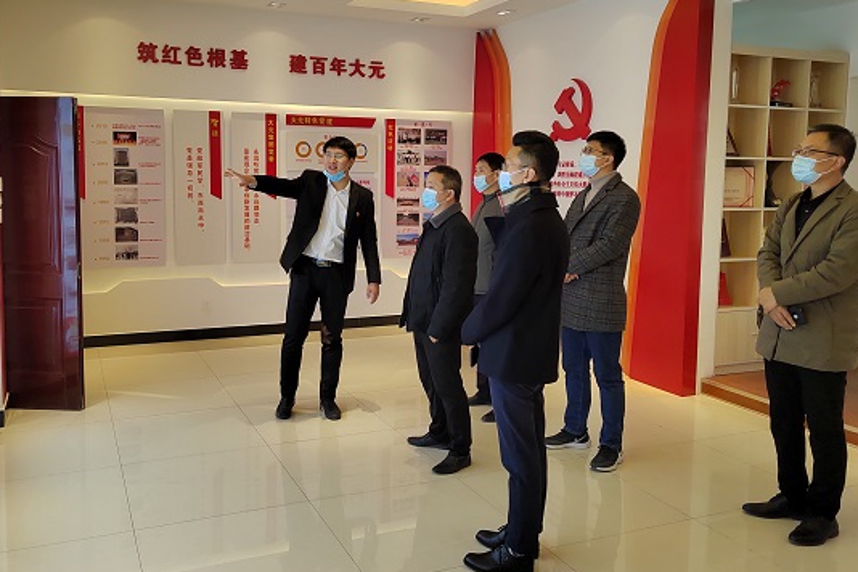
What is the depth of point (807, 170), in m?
3.205
